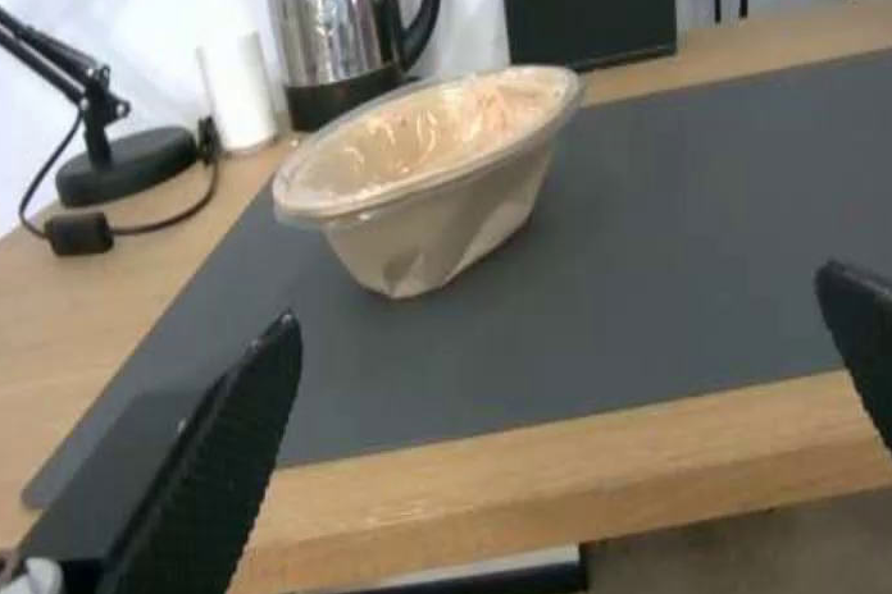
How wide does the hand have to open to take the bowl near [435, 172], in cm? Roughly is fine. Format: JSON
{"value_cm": 12}

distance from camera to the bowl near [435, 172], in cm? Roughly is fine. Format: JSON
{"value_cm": 31}

